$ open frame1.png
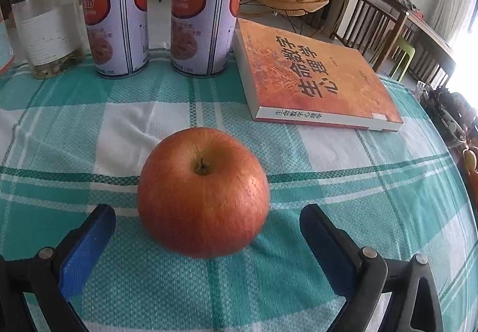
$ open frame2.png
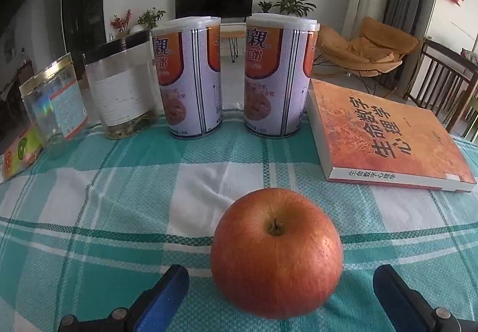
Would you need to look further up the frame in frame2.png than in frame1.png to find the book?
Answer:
no
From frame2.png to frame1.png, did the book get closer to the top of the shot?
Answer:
yes
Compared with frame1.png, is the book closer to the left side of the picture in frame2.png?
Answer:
no
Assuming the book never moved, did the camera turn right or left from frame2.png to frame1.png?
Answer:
right
